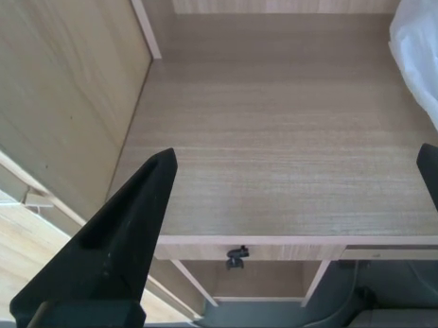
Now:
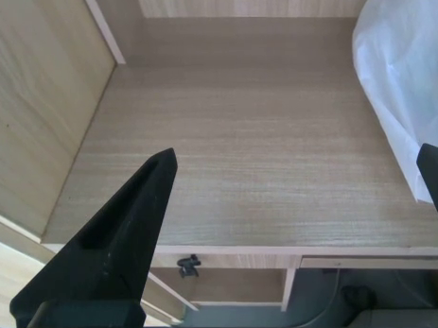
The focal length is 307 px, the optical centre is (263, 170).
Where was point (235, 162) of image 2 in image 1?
[280, 154]
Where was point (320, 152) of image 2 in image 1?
[363, 144]
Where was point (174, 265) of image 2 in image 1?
[222, 256]
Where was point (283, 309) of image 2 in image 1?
[303, 305]
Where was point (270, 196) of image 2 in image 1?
[318, 187]
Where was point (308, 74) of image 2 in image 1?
[344, 68]
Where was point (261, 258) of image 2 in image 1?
[305, 250]
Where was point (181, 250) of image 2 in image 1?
[234, 240]
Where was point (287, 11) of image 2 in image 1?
[317, 7]
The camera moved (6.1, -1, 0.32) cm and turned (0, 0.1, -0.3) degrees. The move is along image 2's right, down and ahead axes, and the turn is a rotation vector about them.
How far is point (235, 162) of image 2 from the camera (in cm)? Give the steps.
Same point in image 1: (280, 154)
Lens distortion: small
Without the rotation = (280, 154) rotated by (0, -0.1, 0.3) degrees = (280, 154)
Disparity in x = 280 - 235 = 45 px
Pixels from centre = 280 - 263 = 17 px
Depth = (focal length * move right - pixels from centre * move ahead) / disparity = (307 * 6.1 - 17 * 0.32) / 45 = (1872.7 - 5.44) / 45 = 1867.26 / 45 = 41.5 cm
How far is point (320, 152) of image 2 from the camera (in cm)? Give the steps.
Same point in image 1: (363, 144)
Lens distortion: small
Without the rotation = (363, 144) rotated by (0, -0.1, 0.3) degrees = (363, 145)
Disparity in x = 363 - 320 = 43 px
Pixels from centre = 363 - 263 = 100 px
Depth = (focal length * move right - pixels from centre * move ahead) / disparity = (307 * 6.1 - 100 * 0.32) / 43 = (1872.7 - 32) / 43 = 1840.7 / 43 = 42.8 cm
